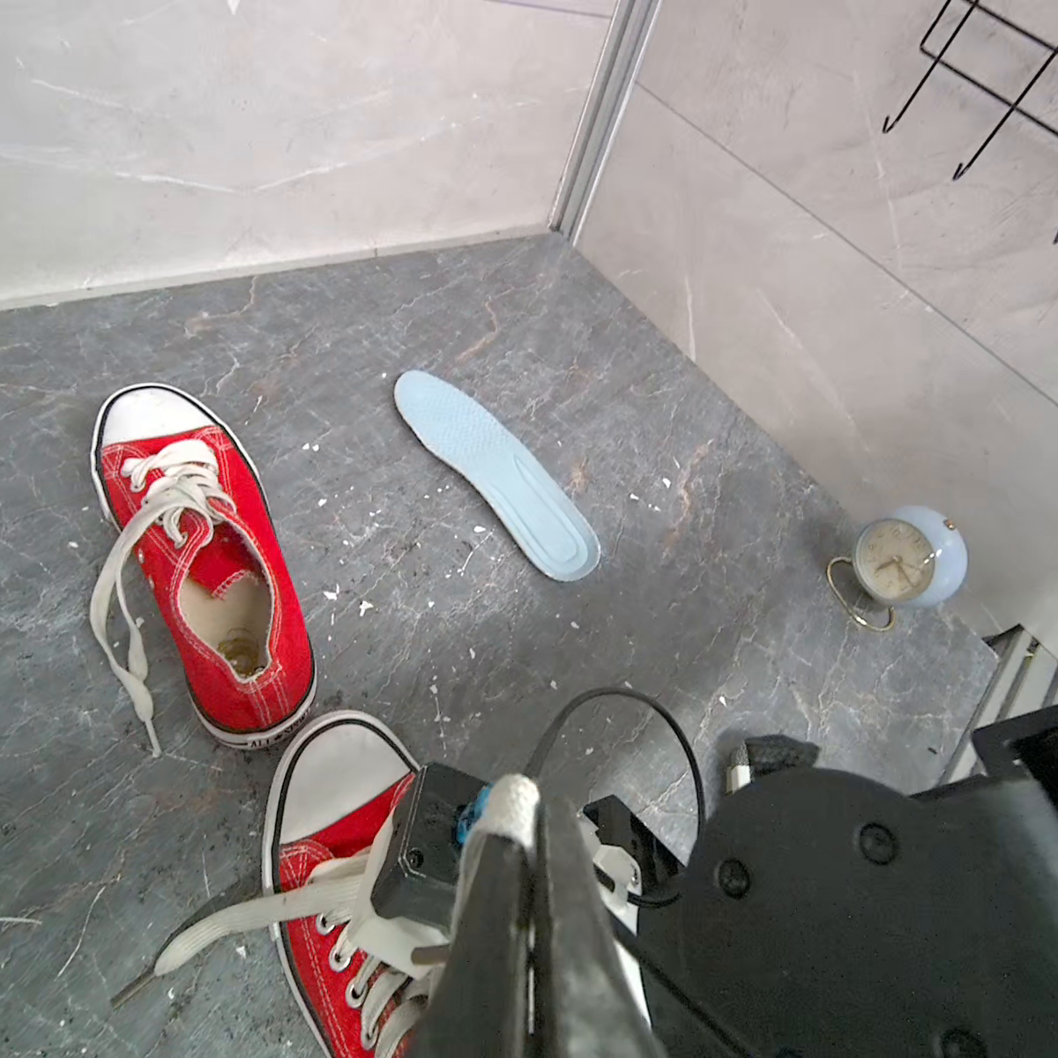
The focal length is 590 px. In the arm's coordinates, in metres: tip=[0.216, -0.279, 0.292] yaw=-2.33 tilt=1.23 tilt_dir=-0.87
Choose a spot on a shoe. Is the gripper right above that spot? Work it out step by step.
Shoe: at (168, 460)
Where the gripper would land: (371, 1007)
Error right in the image ≈ -0.174 m
Error up in the image ≈ 0.242 m
Image right, in the arm's axes = (cos(yaw), sin(yaw)) = (cos(-2.33), sin(-2.33)) = (-0.688, -0.725)
Image up, in the arm's axes = (-sin(yaw), cos(yaw)) = (0.725, -0.688)
Move = error right × image right + error up × image up = -0.174 × (-0.688, -0.725) + 0.242 × (0.725, -0.688) = (0.295, -0.040) m
New position = tip + move = (0.216, -0.279) + (0.295, -0.040) = (0.511, -0.319) m
Length of the move = √(0.295² + (-0.040)²) = 0.298 m
Lined up (within 0.02 m)? 0.298 ≥ 0.02, so no
